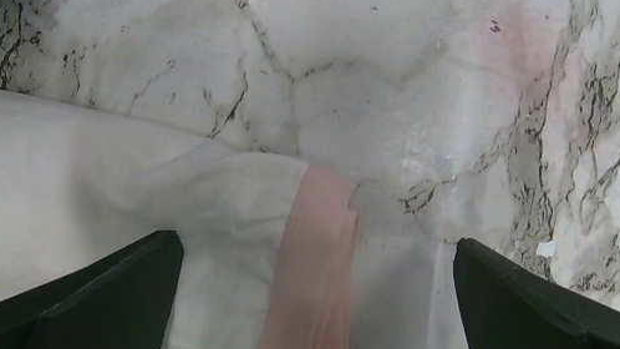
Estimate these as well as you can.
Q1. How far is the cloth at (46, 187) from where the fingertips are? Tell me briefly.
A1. 3.1 in.

